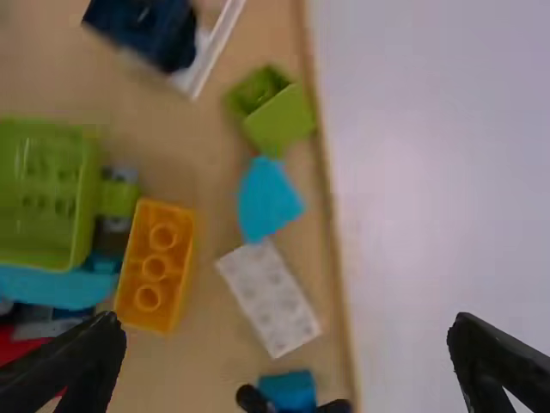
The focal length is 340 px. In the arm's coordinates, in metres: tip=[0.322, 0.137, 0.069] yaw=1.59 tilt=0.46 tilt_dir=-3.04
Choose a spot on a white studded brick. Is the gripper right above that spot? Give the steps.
White studded brick: at (268, 297)
Spot straight below the gripper: (291, 272)
Error right in the picture ≈ -0.013 m
Error up in the picture ≈ -0.014 m
Picture right, in the arm's axes = (cos(yaw), sin(yaw)) = (cos(1.59), sin(1.59)) = (-0.019, 1.000)
Picture up, in the arm's axes = (-sin(yaw), cos(yaw)) = (-1.000, -0.019)
Move = error right × picture right + error up × picture up = -0.013 × (-0.019, 1.000) + (-0.014) × (-1.000, -0.019) = (0.014, -0.013) m
New position = tip + move = (0.322, 0.137) + (0.014, -0.013) = (0.336, 0.124) m
Length of the move = √(0.014² + (-0.013)²) = 0.019 m
Lined up (within 0.02 m)? 0.019 < 0.02, so yes
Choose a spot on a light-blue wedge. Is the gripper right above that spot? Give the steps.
Light-blue wedge: at (268, 198)
Spot straight below the gripper: (291, 272)
Error right in the picture ≈ -0.010 m
Error up in the picture ≈ 0.040 m
Picture right, in the arm's axes = (cos(yaw), sin(yaw)) = (cos(1.59), sin(1.59)) = (-0.019, 1.000)
Picture up, in the arm's axes = (-sin(yaw), cos(yaw)) = (-1.000, -0.019)
Move = error right × picture right + error up × picture up = -0.010 × (-0.019, 1.000) + 0.040 × (-1.000, -0.019) = (-0.040, -0.011) m
New position = tip + move = (0.322, 0.137) + (-0.040, -0.011) = (0.282, 0.126) m
Length of the move = √((-0.040)² + (-0.011)²) = 0.041 m
Lined up (within 0.02 m)? 0.041 ≥ 0.02, so no
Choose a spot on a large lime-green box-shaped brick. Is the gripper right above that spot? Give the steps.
Large lime-green box-shaped brick: at (43, 198)
Spot straight below the gripper: (291, 272)
Error right in the picture ≈ -0.114 m
Error up in the picture ≈ 0.041 m
Picture right, in the arm's axes = (cos(yaw), sin(yaw)) = (cos(1.59), sin(1.59)) = (-0.019, 1.000)
Picture up, in the arm's axes = (-sin(yaw), cos(yaw)) = (-1.000, -0.019)
Move = error right × picture right + error up × picture up = -0.114 × (-0.019, 1.000) + 0.041 × (-1.000, -0.019) = (-0.039, -0.115) m
New position = tip + move = (0.322, 0.137) + (-0.039, -0.115) = (0.283, 0.022) m
Length of the move = √((-0.039)² + (-0.115)²) = 0.121 m
Lined up (within 0.02 m)? 0.121 ≥ 0.02, so no
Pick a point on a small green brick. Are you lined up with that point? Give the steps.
Small green brick: at (279, 120)
Spot straight below the gripper: (291, 272)
Error right in the picture ≈ -0.004 m
Error up in the picture ≈ 0.079 m
Picture right, in the arm's axes = (cos(yaw), sin(yaw)) = (cos(1.59), sin(1.59)) = (-0.019, 1.000)
Picture up, in the arm's axes = (-sin(yaw), cos(yaw)) = (-1.000, -0.019)
Move = error right × picture right + error up × picture up = -0.004 × (-0.019, 1.000) + 0.079 × (-1.000, -0.019) = (-0.079, -0.006) m
New position = tip + move = (0.322, 0.137) + (-0.079, -0.006) = (0.243, 0.131) m
Length of the move = √((-0.079)² + (-0.006)²) = 0.079 m
Lined up (within 0.02 m)? 0.079 ≥ 0.02, so no
